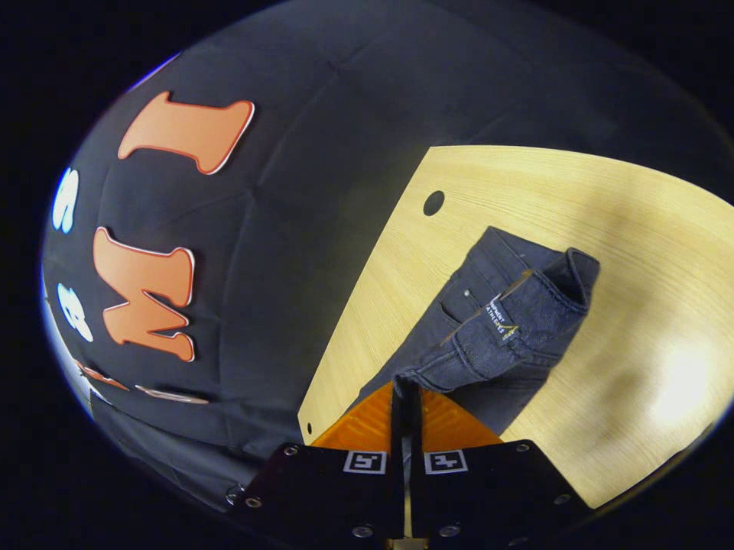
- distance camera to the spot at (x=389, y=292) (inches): 17.2
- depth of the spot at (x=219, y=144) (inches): 11.7
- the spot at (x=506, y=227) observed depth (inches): 9.9
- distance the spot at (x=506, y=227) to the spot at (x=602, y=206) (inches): 4.8
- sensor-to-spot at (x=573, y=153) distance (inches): 6.9
